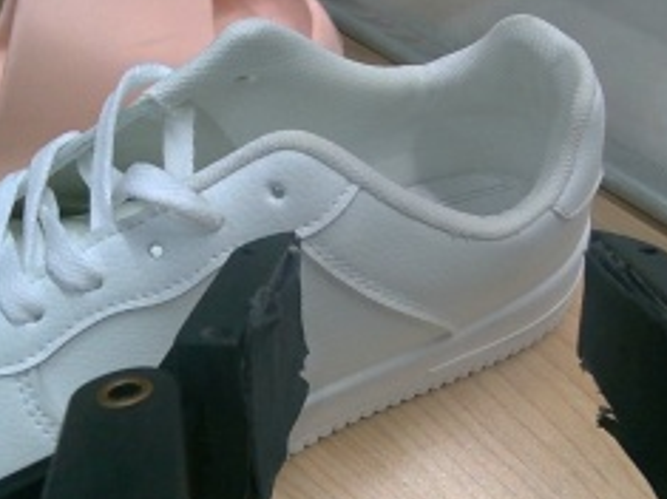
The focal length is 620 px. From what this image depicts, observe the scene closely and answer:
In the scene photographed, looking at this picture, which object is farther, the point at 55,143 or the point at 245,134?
the point at 245,134

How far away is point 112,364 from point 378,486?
9.1 cm

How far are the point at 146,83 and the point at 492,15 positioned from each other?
25.3 cm

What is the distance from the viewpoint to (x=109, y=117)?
0.525ft

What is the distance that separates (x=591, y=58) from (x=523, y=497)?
0.796ft

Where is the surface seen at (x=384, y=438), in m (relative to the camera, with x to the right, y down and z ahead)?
(0.017, 0.062, 0.201)

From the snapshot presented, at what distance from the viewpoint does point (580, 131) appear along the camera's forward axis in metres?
0.162

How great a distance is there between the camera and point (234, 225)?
0.143m

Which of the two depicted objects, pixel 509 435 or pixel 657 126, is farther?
pixel 657 126

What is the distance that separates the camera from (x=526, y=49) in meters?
0.180

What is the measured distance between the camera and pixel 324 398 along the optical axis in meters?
0.180

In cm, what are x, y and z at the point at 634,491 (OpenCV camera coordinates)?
(9.5, 7.7, 18.6)

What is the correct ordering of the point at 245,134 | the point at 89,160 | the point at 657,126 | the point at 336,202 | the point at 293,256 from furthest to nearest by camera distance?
the point at 657,126
the point at 245,134
the point at 89,160
the point at 336,202
the point at 293,256

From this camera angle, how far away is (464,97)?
0.671 feet

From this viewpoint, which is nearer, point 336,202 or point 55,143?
point 336,202

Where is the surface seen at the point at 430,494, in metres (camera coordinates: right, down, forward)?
(0.030, 0.076, 0.189)

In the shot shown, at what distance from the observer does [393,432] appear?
202 millimetres

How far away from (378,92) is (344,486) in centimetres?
12.5

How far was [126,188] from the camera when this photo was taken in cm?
14.3

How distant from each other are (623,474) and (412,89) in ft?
0.467

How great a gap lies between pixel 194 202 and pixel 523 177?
0.399 ft

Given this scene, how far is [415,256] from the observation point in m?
0.155

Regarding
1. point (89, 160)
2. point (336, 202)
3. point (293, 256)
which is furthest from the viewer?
point (89, 160)
